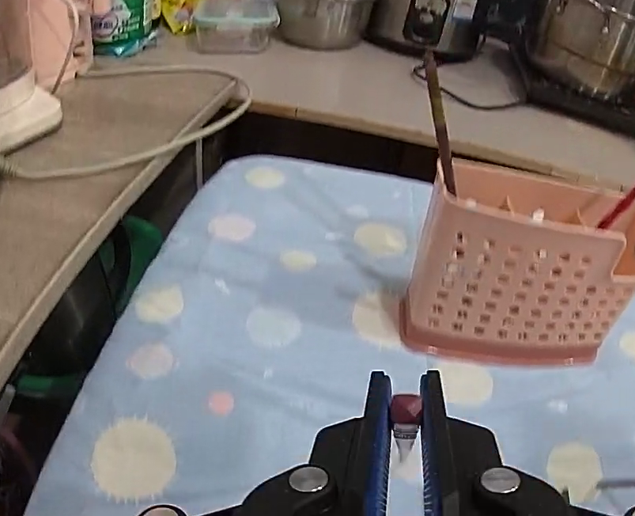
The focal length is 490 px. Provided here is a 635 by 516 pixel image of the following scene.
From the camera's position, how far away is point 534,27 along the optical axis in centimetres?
76.6

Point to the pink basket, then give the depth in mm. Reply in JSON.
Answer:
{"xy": [514, 283], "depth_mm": 332}

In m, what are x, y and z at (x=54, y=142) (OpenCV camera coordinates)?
(-0.294, -0.124, 0.470)

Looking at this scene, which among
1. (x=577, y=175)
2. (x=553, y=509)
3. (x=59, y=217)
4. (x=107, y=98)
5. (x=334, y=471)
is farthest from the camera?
(x=577, y=175)

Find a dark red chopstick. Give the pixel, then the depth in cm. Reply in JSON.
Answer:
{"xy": [405, 407], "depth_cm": 12.1}

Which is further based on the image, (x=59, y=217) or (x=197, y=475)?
(x=59, y=217)

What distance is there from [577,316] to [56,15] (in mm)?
692

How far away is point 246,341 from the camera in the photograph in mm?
386

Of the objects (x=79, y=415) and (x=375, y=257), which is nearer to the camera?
(x=79, y=415)

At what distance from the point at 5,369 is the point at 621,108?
95.8 cm

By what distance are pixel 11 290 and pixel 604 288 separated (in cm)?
45.5

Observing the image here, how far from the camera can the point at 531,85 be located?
2.461 feet

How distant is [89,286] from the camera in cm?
59.6

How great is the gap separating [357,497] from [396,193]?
0.52m

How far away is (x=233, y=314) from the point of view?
40.7 cm

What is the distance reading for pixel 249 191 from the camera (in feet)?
1.79

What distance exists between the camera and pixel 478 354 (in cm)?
38.5

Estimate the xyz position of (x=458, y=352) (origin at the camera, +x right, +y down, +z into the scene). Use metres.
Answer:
(0.116, 0.079, 0.387)

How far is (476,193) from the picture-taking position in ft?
1.17
